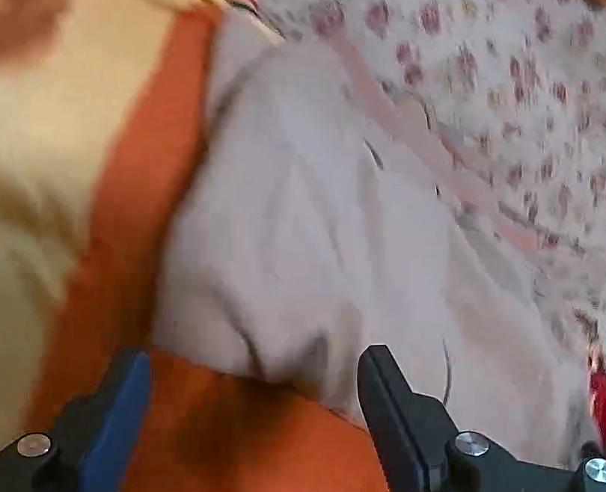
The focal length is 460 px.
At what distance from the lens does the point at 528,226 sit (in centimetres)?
55.9

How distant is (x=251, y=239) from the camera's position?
15.4cm

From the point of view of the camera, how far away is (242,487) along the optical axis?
0.136 meters

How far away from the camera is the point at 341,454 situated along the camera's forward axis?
173 mm

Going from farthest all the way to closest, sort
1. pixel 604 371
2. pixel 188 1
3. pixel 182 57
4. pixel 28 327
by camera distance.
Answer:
1. pixel 604 371
2. pixel 188 1
3. pixel 182 57
4. pixel 28 327

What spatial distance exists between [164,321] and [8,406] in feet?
0.181

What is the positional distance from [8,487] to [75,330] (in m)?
0.069

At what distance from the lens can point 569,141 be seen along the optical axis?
0.542 metres

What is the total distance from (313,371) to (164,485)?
6.3cm

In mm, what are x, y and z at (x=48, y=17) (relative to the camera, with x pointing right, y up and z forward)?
(-106, 98, 156)

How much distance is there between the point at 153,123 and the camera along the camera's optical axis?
0.631 ft

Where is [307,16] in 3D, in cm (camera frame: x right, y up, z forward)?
(0.7, 20.0, 36.8)

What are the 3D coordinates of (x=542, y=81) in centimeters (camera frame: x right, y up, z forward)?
(30.2, 20.0, 49.3)

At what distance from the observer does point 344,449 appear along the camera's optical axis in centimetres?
17.5

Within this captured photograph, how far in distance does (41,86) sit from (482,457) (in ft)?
0.573

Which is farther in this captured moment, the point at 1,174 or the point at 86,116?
the point at 86,116

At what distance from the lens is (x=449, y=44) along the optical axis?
41.6 cm

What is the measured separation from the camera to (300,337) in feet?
0.486

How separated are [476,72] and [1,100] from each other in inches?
17.50

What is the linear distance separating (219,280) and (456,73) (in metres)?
0.392

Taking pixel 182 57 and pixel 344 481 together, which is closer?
pixel 344 481

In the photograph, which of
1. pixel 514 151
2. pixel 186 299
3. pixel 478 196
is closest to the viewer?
pixel 186 299

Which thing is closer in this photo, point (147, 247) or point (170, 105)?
point (147, 247)
